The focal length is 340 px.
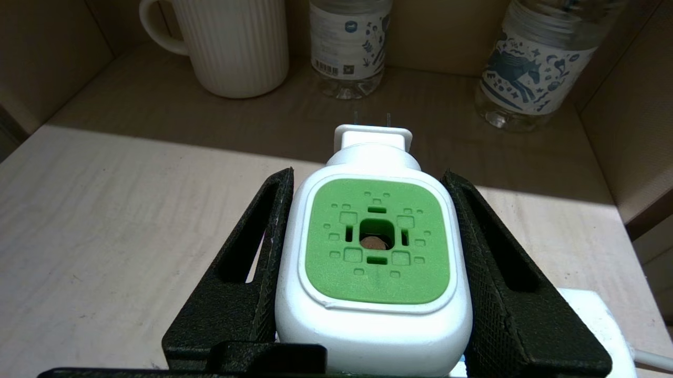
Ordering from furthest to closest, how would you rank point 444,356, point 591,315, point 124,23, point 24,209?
point 124,23, point 24,209, point 591,315, point 444,356

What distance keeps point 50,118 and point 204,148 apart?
6.00 inches

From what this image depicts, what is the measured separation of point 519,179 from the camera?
0.270m

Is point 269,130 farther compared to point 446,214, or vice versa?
point 269,130

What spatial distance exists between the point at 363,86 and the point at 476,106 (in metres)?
0.108

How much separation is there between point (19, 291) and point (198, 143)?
151 mm

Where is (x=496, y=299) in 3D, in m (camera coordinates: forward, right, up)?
(0.080, 0.037, -0.025)

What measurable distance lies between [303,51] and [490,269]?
34.1 centimetres

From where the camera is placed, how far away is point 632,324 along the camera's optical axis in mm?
201

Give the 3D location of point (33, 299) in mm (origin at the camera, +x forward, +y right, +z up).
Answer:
(205, -183, -65)

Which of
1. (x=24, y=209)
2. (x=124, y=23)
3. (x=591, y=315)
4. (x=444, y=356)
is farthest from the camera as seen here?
(x=124, y=23)

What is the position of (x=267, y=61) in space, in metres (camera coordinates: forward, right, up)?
(0.310, -0.063, 0.119)

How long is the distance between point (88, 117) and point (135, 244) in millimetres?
160

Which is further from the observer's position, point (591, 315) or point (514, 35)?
point (514, 35)

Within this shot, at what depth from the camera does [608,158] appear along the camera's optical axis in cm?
27.0

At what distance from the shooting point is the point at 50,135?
11.58 inches

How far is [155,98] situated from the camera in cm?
32.8

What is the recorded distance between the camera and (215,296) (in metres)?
0.081

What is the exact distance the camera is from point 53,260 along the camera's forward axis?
0.220 meters

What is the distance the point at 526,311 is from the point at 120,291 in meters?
0.222

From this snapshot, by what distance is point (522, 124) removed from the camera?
29.5cm

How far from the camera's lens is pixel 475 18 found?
31.7cm
